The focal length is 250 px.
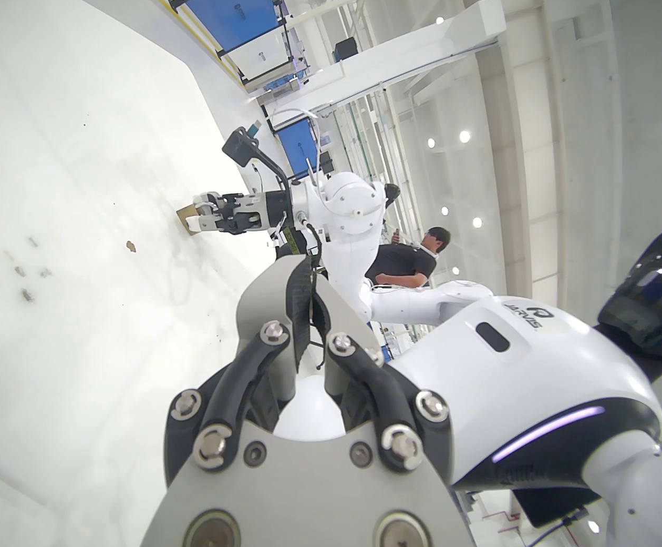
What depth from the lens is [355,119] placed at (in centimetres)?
565.4

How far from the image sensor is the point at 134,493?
180mm

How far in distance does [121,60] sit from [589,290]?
4788mm

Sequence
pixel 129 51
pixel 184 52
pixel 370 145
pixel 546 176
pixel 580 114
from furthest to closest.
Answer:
1. pixel 370 145
2. pixel 546 176
3. pixel 580 114
4. pixel 184 52
5. pixel 129 51

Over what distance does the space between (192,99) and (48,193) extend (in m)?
0.537

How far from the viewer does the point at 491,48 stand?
122.67 inches

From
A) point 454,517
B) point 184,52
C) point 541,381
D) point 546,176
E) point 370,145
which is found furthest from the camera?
point 370,145

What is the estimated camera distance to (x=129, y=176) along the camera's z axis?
12.09 inches

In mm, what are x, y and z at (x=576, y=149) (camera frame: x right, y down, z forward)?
(2742, -1381, 2753)

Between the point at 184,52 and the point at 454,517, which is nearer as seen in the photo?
the point at 454,517

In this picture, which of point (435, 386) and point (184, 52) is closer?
point (435, 386)

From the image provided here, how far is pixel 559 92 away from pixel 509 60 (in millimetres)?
655

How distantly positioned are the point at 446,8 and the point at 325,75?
1.895m

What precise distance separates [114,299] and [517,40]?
4220 millimetres

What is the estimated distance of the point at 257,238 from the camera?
725mm

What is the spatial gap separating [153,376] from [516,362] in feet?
1.469

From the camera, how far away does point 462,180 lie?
4.710m

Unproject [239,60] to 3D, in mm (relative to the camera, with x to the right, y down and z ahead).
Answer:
(-1490, -3508, 3930)

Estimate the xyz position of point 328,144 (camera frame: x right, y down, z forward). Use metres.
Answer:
(-0.064, -2.868, 5.584)

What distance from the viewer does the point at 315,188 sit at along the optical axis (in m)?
0.370

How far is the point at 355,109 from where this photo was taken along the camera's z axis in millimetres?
5599

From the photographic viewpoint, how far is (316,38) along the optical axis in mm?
4490
